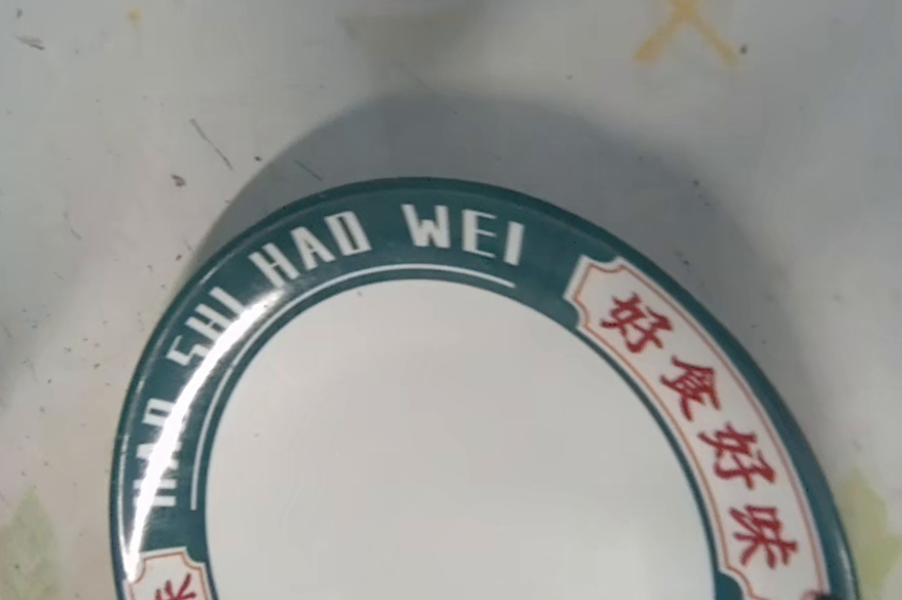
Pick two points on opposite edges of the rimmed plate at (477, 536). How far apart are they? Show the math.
Actual size ≈ 17.6 cm
Edge pixels: (112, 504), (832, 504)
Size in the image = 832 - 112 = 720 px
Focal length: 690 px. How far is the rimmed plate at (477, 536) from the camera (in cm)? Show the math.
Depth = focal length × actual size / size in the image = 690 × 17.6 / 720 = 16.9 cm
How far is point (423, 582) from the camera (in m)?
0.180
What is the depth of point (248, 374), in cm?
18.6
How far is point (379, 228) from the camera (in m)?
0.163
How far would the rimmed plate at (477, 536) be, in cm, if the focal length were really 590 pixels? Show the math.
Depth = focal length × actual size / size in the image = 590 × 17.6 / 720 = 14.4 cm
